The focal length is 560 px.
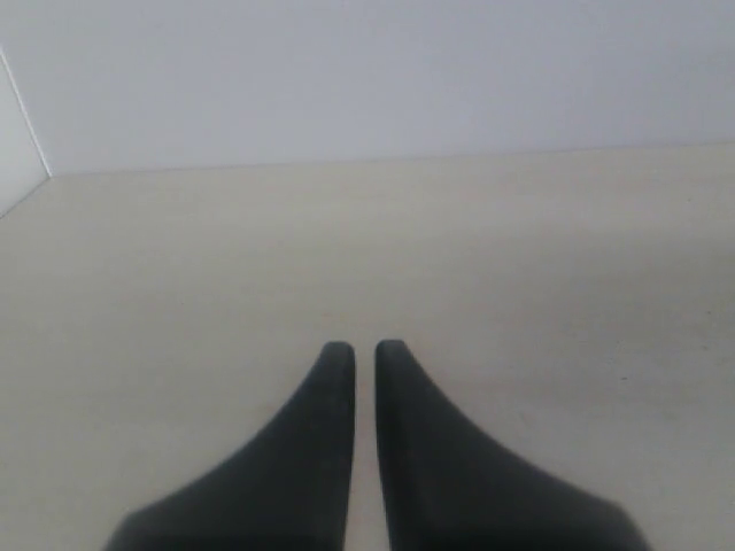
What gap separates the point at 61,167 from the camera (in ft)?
2.406

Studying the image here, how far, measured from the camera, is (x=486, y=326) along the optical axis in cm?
41.8

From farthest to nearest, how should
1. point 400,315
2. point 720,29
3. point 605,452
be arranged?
1. point 720,29
2. point 400,315
3. point 605,452

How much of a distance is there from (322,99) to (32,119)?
0.362 metres

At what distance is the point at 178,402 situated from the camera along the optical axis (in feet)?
1.240

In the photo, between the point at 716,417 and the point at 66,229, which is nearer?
the point at 716,417

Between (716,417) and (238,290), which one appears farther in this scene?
(238,290)

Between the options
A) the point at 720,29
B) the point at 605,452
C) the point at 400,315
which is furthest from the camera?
the point at 720,29

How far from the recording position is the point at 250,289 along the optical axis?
1.591 ft

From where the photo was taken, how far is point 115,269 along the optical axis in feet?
1.746

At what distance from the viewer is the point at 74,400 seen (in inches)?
15.27

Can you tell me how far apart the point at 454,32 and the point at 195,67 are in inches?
11.32

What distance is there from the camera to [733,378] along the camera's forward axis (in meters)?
0.357

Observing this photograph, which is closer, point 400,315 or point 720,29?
point 400,315

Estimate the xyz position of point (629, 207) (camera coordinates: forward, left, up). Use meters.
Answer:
(0.543, -0.252, 0.041)

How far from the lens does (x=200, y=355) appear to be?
417mm

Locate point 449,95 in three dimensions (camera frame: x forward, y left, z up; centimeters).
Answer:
(62.9, -9.4, 17.1)

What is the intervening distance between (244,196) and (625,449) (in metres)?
0.463

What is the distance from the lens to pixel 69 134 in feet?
2.314

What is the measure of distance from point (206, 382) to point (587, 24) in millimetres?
494

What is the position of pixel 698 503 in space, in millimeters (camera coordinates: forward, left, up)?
(290, -170, -129)

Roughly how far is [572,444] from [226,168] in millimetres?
536

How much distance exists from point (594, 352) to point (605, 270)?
103 mm
